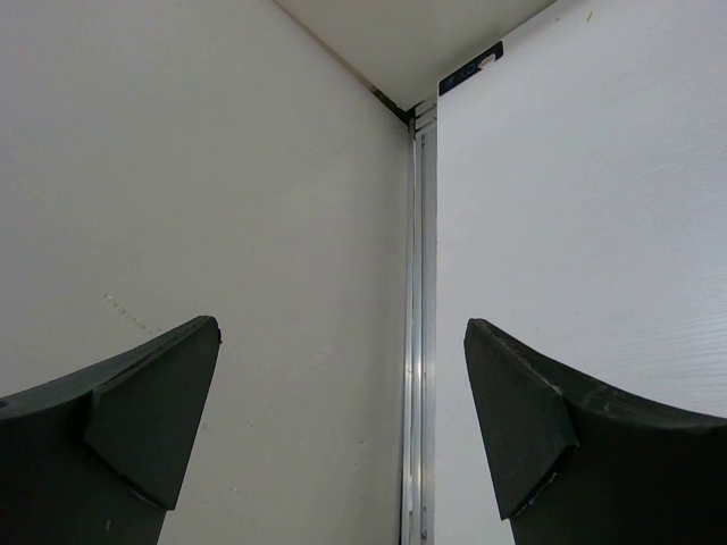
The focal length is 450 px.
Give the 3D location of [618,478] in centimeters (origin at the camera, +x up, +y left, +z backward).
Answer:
(-2.8, -3.6, -6.1)

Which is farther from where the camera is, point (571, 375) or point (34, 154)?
point (34, 154)

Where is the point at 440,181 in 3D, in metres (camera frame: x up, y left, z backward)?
(0.133, -0.118, -0.617)

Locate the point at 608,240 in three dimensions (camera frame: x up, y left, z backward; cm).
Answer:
(3.4, -23.6, -41.2)

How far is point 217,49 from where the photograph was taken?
506 mm

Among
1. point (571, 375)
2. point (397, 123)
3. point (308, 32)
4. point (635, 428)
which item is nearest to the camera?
point (635, 428)

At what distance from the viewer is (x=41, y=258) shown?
327mm

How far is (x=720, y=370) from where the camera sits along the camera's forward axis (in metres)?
0.318

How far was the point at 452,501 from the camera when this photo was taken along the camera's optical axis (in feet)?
1.425

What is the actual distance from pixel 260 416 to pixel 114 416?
14.10 inches

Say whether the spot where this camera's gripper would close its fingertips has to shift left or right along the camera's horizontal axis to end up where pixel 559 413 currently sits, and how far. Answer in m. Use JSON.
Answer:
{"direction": "right", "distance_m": 0.041}

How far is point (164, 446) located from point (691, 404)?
36.7 centimetres

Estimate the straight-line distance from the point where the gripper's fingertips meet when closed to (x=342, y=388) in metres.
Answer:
0.382

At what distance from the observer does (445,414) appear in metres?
0.477

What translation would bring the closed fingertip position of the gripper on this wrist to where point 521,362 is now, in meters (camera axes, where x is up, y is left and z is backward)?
(-0.002, -0.043, 0.050)

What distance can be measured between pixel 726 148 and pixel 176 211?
0.481m

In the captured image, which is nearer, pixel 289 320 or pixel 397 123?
pixel 289 320

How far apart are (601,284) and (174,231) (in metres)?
0.394

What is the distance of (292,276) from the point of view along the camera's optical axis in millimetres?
502

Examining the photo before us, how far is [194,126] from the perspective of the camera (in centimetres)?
45.8

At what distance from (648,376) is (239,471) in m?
0.353

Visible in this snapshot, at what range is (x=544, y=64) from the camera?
1.811 ft

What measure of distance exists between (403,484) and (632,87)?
0.505m

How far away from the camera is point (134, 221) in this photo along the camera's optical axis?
1.265ft

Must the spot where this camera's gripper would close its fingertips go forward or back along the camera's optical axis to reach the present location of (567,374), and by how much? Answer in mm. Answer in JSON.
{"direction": "back", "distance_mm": 56}

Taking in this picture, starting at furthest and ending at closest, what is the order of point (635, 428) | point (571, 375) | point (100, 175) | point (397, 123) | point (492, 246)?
point (397, 123), point (492, 246), point (100, 175), point (571, 375), point (635, 428)

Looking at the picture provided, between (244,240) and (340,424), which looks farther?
(340,424)
